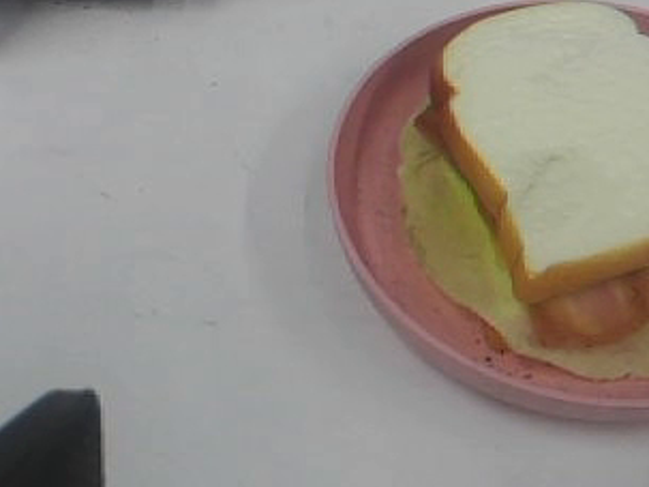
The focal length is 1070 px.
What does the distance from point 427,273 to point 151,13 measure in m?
0.213

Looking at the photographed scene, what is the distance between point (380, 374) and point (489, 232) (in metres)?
0.068

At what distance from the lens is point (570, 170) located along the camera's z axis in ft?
1.306

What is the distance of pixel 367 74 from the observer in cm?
46.1

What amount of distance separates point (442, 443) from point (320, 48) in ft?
0.702

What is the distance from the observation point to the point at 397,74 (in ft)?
1.541

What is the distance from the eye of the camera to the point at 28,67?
516mm

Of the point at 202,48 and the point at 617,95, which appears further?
the point at 202,48

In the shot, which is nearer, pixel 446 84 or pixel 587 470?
pixel 587 470

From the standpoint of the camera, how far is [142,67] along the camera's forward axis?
0.513m

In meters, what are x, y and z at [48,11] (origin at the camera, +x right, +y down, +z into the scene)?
(-0.136, -0.115, 0.539)

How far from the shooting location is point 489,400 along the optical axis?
40.0 centimetres

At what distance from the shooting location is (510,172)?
399mm

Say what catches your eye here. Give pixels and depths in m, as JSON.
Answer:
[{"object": "round pink plate", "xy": [367, 179], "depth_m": 0.451}]

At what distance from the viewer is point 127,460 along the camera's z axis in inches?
15.51

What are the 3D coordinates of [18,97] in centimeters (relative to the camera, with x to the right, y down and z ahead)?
(-14.0, -6.7, 50.4)

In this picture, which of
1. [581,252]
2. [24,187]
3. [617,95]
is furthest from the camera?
[24,187]

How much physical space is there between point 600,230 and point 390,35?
0.183 meters
